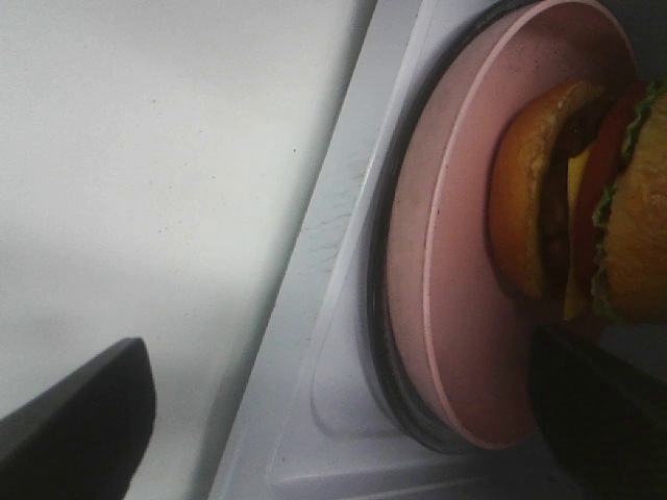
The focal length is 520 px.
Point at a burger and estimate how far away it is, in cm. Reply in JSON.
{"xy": [577, 197], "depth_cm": 21.2}
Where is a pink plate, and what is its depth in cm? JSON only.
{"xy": [462, 335], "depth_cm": 25.3}
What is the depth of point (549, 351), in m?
0.114
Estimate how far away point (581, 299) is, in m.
0.226
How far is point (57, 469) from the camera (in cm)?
8.5
